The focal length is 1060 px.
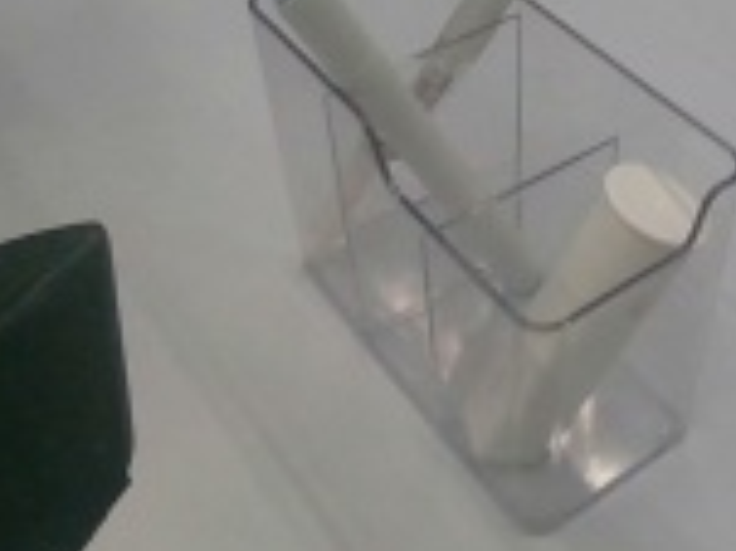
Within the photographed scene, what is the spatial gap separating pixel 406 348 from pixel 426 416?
0.025 m

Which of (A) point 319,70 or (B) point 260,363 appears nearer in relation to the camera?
(A) point 319,70

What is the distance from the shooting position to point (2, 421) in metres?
0.075

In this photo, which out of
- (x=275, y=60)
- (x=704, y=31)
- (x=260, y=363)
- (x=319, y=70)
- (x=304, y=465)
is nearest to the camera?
(x=319, y=70)

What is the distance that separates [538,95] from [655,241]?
0.219 feet

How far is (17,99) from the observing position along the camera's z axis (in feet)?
1.397

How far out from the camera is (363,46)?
0.779 feet

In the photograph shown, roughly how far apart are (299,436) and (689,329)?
0.116m

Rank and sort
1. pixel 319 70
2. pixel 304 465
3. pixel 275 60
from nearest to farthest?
1. pixel 319 70
2. pixel 275 60
3. pixel 304 465

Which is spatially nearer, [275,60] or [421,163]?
[421,163]

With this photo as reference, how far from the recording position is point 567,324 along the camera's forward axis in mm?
219

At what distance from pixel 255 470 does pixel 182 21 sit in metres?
0.225

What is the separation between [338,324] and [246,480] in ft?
0.191

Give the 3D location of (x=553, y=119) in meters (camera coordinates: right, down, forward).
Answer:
(0.051, -0.043, 0.283)

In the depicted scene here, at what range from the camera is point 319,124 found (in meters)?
0.271

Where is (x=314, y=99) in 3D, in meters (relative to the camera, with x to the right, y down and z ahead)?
(-0.012, -0.044, 0.266)

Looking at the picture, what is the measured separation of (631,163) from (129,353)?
0.167 meters

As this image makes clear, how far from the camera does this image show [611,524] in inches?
11.12

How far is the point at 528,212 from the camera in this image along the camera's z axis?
10.24 inches

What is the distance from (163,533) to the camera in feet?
0.964

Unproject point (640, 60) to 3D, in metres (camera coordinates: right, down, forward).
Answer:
(0.111, -0.087, 0.415)

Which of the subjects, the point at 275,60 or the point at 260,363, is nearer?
the point at 275,60

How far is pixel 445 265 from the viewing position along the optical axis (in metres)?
0.240
